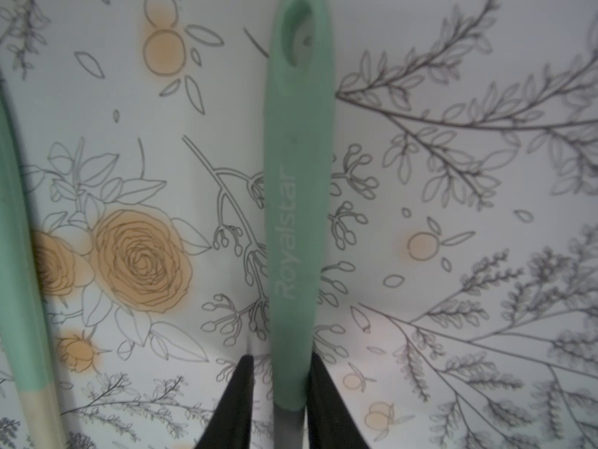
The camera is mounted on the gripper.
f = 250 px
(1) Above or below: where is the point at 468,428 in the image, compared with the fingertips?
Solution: below
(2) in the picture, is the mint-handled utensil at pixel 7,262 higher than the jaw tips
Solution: yes
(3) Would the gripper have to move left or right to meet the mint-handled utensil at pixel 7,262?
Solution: left
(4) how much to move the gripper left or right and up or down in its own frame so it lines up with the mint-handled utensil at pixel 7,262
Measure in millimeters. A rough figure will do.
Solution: left: 95 / up: 36
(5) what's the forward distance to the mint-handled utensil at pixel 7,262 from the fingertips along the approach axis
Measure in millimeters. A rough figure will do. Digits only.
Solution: 11
